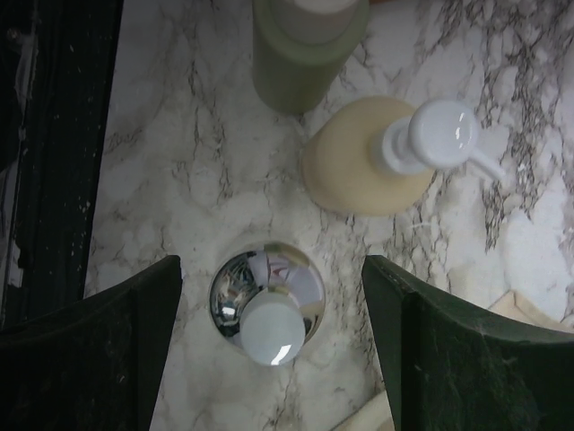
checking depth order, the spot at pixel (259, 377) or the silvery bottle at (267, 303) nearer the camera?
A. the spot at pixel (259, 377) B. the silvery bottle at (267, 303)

B

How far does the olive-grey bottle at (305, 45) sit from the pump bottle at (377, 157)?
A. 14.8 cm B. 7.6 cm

B

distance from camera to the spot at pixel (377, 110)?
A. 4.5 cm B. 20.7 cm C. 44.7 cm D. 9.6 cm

B

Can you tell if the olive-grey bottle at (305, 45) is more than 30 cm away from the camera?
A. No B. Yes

A

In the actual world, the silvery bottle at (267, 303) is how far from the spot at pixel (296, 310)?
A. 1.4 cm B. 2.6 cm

A

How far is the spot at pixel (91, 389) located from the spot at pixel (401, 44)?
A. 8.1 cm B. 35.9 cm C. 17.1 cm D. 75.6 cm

B

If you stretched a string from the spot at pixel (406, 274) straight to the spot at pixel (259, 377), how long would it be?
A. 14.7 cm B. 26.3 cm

B

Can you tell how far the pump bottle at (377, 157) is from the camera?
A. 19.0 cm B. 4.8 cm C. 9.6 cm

A

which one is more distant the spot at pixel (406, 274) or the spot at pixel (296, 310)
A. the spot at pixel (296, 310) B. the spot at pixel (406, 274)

A

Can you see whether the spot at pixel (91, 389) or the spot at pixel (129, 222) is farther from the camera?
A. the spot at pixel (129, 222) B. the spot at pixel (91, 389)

A

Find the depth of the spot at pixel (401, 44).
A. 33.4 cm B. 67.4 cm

A

